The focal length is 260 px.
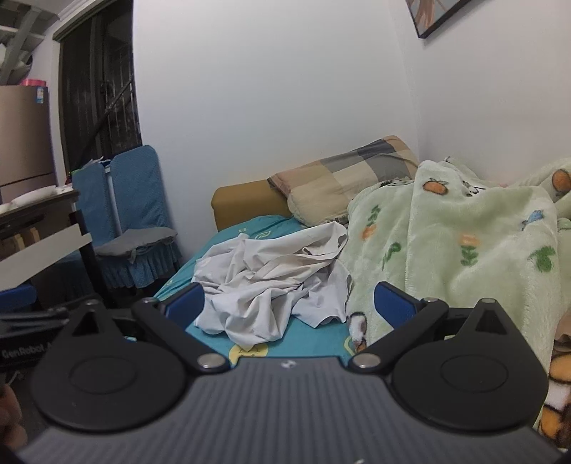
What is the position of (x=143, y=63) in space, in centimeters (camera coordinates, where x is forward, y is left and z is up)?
(121.2, 88.0, 93.4)

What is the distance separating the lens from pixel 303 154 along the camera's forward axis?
1.284m

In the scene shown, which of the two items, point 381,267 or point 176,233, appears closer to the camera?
point 381,267

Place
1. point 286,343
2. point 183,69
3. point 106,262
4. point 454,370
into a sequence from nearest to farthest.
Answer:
point 454,370, point 286,343, point 106,262, point 183,69

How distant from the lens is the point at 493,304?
7.2cm

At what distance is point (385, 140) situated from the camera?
115.3 centimetres

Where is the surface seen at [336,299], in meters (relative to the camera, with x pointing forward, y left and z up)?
(0.508, -0.093, -0.160)

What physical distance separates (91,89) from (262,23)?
129.1 cm

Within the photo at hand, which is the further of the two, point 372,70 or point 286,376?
point 372,70

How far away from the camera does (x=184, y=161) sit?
1349 mm

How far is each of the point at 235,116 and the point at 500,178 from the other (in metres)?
1.200

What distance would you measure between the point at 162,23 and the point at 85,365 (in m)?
1.781

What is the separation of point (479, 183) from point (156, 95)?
1588 mm

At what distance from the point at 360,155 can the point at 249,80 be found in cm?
67.4

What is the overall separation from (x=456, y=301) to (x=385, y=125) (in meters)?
1.159

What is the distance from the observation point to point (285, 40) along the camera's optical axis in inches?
44.99

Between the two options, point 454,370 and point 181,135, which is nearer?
point 454,370

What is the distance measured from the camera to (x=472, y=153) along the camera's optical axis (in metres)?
0.770

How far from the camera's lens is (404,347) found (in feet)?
0.199

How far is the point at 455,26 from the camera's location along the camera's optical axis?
1.949 ft

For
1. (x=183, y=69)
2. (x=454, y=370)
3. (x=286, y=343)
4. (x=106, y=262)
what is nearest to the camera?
(x=454, y=370)

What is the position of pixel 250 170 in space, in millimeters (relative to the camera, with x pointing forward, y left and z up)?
(1326, 200, 246)

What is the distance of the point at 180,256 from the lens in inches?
56.79
